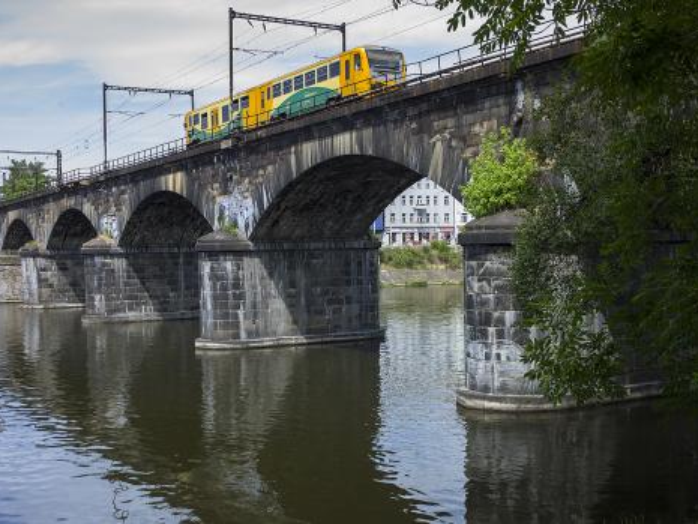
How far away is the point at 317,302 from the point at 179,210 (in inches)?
576

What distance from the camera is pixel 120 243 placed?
4965 centimetres

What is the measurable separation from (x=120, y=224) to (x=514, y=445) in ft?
115

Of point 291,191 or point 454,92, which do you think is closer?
point 454,92

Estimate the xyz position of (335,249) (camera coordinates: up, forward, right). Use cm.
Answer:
(51, 3702, -58)

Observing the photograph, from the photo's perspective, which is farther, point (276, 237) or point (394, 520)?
point (276, 237)

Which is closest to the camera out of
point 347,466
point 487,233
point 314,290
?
point 347,466

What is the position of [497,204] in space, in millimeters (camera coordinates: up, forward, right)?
(1425, 21508, 3713)

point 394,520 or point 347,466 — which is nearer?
point 394,520

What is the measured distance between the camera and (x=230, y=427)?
21.8 m

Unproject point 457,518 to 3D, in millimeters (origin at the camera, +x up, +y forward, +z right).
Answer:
(-4219, 14163, 1777)

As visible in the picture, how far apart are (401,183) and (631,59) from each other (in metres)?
27.2

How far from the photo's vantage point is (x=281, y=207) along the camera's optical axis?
34561mm

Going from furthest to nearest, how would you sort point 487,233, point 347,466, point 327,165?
point 327,165, point 487,233, point 347,466

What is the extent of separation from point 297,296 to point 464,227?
52.1ft

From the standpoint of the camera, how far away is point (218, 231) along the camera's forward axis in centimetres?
3659

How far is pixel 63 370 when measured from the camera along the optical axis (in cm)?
3234

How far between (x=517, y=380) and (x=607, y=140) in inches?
259

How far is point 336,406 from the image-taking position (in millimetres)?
23980

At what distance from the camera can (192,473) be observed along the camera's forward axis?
17.4m

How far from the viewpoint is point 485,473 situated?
1675cm

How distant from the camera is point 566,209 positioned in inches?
779

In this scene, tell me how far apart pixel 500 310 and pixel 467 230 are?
2122 mm
